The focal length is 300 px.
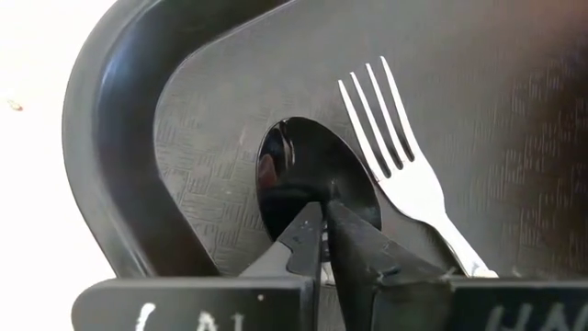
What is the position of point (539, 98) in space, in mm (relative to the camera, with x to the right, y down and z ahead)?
(115, -33, 139)

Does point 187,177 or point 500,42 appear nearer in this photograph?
point 187,177

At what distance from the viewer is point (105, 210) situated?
91mm

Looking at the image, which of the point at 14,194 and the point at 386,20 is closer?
the point at 14,194

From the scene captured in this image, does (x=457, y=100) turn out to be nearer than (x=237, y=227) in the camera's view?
No

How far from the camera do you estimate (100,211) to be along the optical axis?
90 millimetres

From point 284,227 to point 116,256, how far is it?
5.5cm

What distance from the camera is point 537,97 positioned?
0.456 ft

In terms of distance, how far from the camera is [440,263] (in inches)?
4.73

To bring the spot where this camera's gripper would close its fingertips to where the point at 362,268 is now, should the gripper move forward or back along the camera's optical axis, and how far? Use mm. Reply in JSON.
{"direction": "back", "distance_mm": 44}

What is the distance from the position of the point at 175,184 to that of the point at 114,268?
0.035m

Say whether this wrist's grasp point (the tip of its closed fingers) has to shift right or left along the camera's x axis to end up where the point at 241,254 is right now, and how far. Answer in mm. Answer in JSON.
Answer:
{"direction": "left", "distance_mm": 31}

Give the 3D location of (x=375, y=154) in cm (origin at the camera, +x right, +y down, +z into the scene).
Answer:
(3.3, -0.6, 12.4)

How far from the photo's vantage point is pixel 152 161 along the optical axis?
11.2 cm

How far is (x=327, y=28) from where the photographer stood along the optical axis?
0.132 meters

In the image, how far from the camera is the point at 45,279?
10.5cm

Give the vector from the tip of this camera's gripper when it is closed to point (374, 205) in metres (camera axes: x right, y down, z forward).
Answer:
(0.021, -0.004, 0.009)

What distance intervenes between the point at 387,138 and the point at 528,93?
0.076 metres

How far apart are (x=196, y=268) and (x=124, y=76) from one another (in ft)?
0.236

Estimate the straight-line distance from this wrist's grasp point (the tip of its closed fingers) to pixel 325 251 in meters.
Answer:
0.011

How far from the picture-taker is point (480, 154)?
0.131 m

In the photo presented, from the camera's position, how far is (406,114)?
0.425 feet

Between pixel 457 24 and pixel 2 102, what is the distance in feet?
0.644

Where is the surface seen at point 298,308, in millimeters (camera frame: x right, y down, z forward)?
(0, 17, 37)

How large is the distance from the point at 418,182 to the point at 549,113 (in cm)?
7.7
